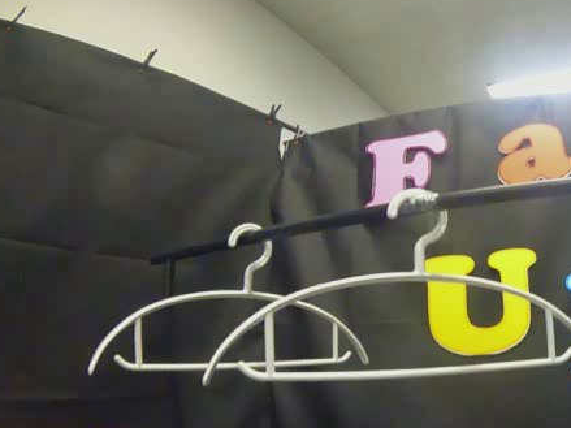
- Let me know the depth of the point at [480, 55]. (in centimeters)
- Roughly 246.5 centimeters from the viewpoint.
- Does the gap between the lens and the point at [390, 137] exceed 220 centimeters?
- No.
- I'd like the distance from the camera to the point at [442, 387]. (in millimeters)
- Depth: 898 millimeters.
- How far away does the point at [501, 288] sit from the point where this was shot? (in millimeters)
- Close to 349 millimeters.
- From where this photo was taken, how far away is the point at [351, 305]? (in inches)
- Around 45.3 inches.
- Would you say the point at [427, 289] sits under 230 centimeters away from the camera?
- Yes.
